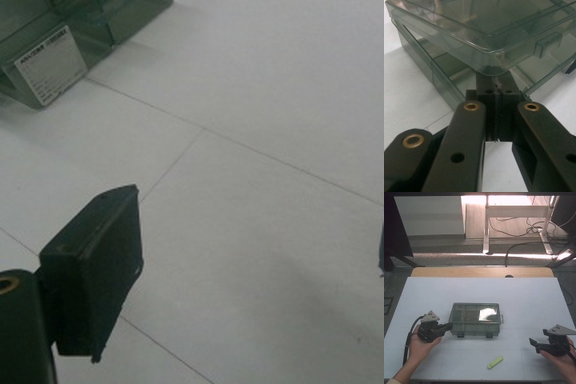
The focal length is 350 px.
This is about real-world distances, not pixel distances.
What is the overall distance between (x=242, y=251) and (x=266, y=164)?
0.046 meters

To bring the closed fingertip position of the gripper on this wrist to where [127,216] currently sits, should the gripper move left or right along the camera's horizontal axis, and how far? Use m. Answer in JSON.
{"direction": "left", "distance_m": 0.036}

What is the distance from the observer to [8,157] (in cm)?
18.6

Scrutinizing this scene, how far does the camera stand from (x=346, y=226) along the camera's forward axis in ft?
0.454

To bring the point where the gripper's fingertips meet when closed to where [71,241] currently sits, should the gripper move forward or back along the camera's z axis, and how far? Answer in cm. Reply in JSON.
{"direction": "back", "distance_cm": 3.9}

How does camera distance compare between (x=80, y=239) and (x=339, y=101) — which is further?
(x=339, y=101)

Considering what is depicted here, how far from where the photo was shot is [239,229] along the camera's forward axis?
14.5 cm

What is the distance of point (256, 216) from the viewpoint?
0.147 metres

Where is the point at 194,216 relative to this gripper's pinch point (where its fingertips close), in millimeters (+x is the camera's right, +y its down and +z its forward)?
(-19, 4, 41)

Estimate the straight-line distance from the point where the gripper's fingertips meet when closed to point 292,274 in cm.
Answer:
3.7

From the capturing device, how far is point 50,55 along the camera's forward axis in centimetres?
18.8

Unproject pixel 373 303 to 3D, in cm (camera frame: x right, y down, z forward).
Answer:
(6.7, 4.1, 12.1)

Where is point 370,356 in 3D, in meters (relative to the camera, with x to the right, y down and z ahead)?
(0.061, 0.056, 0.112)

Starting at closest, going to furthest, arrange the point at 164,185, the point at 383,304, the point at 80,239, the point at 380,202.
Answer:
the point at 80,239 < the point at 383,304 < the point at 380,202 < the point at 164,185

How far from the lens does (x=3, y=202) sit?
0.560 feet

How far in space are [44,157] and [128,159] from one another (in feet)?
0.144

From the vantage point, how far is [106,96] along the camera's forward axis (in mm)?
202

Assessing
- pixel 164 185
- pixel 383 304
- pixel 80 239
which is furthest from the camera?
pixel 164 185

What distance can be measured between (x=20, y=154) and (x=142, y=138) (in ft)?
0.208

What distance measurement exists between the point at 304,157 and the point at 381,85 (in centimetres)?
6.7

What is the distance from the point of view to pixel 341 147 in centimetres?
16.0

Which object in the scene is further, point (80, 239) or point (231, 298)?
point (231, 298)

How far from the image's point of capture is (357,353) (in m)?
0.113

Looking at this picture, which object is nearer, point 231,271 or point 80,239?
point 80,239

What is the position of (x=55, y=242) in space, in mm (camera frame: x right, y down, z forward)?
(-27, 10, 72)

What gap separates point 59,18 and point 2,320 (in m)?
0.171

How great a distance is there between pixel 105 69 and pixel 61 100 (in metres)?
0.032
